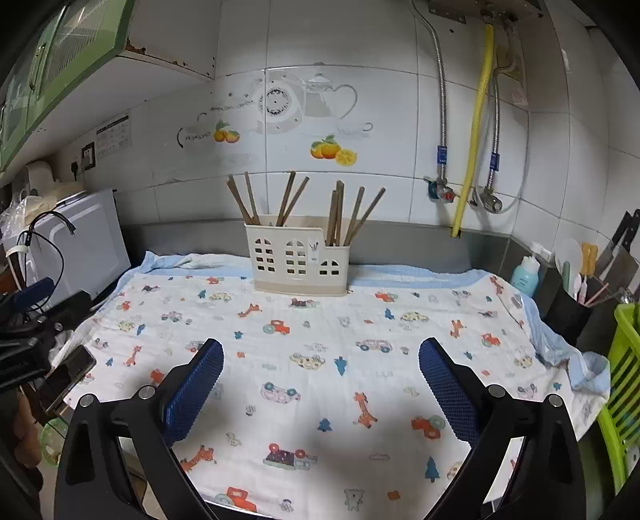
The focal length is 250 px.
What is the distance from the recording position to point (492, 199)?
0.43 meters

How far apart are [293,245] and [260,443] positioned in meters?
0.32

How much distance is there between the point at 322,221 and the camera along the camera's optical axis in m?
0.47

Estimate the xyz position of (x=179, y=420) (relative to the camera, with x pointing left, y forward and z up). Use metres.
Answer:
(0.048, 0.062, -0.050)

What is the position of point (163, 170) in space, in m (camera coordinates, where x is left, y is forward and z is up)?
(0.406, 0.509, 0.266)

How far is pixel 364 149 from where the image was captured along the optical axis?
0.48 m

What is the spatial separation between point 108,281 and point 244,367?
492 millimetres

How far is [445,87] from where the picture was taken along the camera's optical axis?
1.241 feet

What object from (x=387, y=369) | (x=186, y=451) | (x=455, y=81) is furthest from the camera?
(x=455, y=81)

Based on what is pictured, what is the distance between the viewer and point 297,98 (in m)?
0.43

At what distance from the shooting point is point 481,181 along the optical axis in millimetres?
468

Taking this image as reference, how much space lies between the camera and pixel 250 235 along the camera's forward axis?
44.2 cm

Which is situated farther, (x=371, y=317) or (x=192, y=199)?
(x=192, y=199)

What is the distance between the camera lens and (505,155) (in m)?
0.43

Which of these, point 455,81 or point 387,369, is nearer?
point 387,369

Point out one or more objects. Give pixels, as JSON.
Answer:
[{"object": "phone", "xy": [66, 380]}, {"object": "green rack", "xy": [624, 384]}]

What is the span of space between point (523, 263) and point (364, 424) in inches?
18.70

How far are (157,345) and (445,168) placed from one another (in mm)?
687
